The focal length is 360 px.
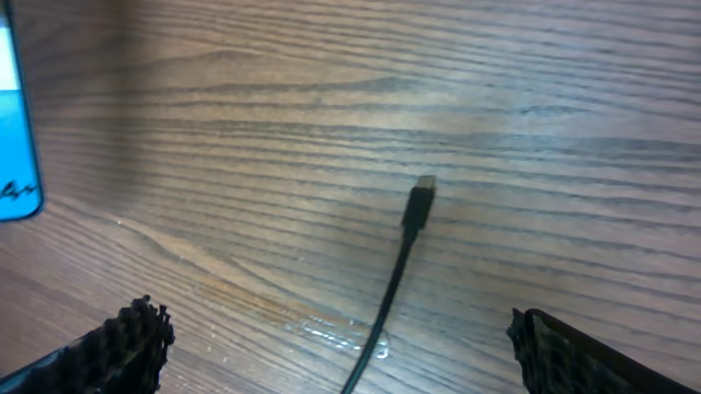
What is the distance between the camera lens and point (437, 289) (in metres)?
0.18

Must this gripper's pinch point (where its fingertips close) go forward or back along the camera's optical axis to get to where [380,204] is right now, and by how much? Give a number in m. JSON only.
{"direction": "forward", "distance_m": 0.090}

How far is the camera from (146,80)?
0.22 m

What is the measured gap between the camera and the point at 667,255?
0.490 feet

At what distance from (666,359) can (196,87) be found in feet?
0.90

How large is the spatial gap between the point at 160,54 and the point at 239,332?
7.06 inches

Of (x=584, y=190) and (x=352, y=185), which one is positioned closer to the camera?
(x=584, y=190)

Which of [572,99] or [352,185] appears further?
[352,185]

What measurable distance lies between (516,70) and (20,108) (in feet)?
0.71

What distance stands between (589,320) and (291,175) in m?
0.16

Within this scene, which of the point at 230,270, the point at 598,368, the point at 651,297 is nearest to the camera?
the point at 598,368

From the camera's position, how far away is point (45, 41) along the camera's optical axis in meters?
0.25

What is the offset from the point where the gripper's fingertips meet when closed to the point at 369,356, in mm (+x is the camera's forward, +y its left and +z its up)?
(99, -12, -53)

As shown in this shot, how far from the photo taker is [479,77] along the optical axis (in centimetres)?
16.6

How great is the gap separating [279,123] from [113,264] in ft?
0.53

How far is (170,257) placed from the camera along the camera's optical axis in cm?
23.0

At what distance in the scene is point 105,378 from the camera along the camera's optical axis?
0.227 ft

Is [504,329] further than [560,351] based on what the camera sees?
Yes

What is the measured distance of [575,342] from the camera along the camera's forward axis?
0.241 ft

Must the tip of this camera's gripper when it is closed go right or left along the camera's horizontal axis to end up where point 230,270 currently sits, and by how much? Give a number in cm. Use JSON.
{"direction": "left", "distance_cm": 7.1}

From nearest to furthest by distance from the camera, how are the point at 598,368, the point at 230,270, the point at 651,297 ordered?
the point at 598,368
the point at 651,297
the point at 230,270

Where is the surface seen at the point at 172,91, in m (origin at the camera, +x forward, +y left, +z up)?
(0.219, 0.108, 0.064)

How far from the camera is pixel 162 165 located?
0.23m

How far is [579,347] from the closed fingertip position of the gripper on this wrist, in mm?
53

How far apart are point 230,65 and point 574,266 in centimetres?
20.7

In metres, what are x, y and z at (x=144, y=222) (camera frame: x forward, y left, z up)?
(0.234, 0.135, -0.018)

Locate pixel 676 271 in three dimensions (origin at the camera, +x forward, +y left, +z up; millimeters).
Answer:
(149, -139, -32)
